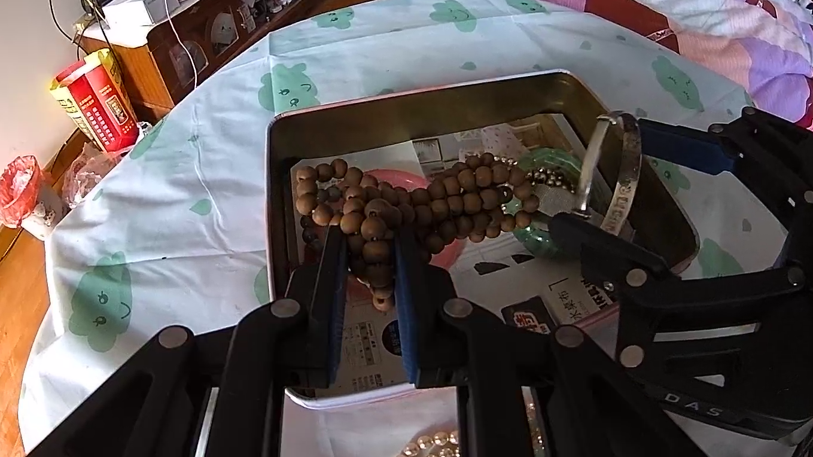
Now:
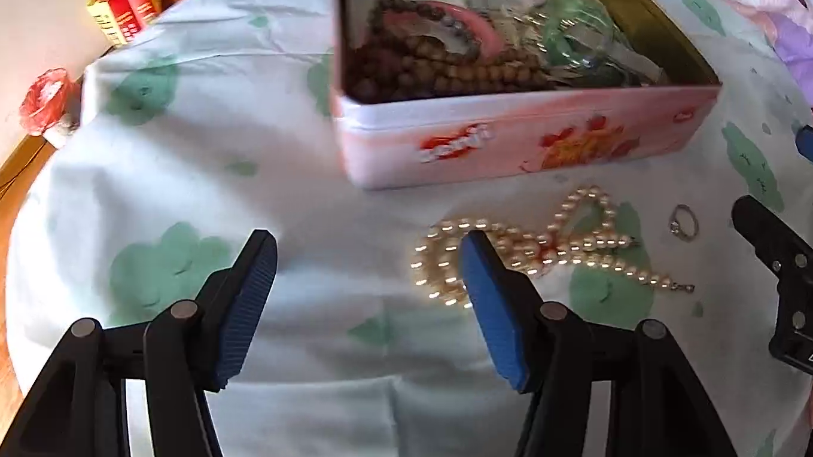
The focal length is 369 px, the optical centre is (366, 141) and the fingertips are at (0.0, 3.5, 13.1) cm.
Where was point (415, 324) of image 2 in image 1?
out of view
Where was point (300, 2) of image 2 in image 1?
[241, 171]
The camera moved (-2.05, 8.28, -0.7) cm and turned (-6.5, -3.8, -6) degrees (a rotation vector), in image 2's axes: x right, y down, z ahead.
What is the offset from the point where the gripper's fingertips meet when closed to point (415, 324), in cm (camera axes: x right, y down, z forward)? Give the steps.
Match in image 1: out of view, so can't triangulate
Depth by eye: about 11.1 cm
Right of the camera: about 1.6 cm
Down from the camera: about 6.1 cm
Offset = (right, down, depth) - fingertips = (1.6, 6.1, 11.1) - (0.0, 3.5, 13.1) = (1.6, 2.6, -2.0) cm
If I closed now, would that point be between the fingertips? no
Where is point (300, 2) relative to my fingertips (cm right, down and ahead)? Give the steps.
Match in image 1: (241, 171)
Lens distortion: too large to triangulate
Depth by eye: about 23.6 cm
Right of the camera: about -4.5 cm
Down from the camera: about -9.5 cm
Offset = (right, down, depth) - fingertips = (-4.5, -9.5, 23.6) - (0.0, 3.5, 13.1) = (-4.5, -13.0, 10.5) cm
If I closed now, would that point be between the fingertips? no
